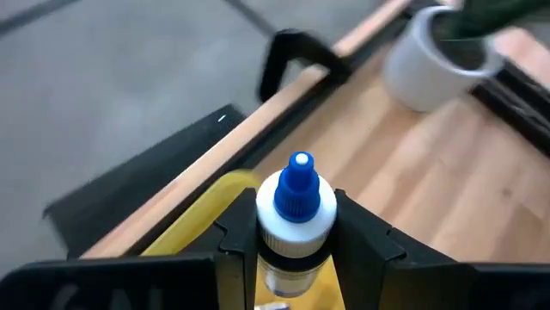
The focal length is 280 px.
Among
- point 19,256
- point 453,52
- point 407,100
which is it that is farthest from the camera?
point 19,256

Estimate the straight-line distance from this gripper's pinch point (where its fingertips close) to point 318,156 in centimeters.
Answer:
18.8

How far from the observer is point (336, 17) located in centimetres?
143.2

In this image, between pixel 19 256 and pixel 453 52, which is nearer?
pixel 453 52

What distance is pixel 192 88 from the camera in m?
1.167

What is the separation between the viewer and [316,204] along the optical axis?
3.23 inches

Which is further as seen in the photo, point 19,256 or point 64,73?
point 64,73

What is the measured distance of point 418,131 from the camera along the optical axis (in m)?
0.327

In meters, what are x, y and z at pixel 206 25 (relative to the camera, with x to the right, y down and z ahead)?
(-0.328, -0.614, 1.286)

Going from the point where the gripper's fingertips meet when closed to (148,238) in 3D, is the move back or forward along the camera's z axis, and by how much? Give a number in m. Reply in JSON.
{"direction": "forward", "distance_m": 0.115}

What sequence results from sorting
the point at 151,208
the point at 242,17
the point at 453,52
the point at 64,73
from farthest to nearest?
the point at 242,17 > the point at 64,73 > the point at 453,52 > the point at 151,208

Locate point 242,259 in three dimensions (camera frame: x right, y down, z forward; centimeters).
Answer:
(-0.8, 2.2, 6.0)

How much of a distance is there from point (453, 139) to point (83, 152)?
1144 millimetres

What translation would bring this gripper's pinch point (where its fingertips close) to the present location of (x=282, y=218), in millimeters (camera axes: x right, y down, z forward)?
(-9, -1, -26)

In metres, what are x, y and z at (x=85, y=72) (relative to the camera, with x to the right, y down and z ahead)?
(-0.772, -0.342, 1.108)

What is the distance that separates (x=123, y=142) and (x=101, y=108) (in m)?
0.171

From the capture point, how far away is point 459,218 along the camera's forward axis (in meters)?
0.298

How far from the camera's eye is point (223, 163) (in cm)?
25.8

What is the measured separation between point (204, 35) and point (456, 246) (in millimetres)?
1283

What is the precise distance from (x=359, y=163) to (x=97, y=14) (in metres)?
1.411

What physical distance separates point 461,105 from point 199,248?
1.296 feet

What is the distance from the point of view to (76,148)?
1.010 meters

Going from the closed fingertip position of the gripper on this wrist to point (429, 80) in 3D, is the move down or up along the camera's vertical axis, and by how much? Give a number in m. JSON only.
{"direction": "up", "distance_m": 0.102}

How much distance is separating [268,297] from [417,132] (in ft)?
0.803

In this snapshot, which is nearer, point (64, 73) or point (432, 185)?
point (432, 185)

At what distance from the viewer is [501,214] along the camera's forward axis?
309mm

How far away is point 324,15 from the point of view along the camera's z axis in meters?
1.425
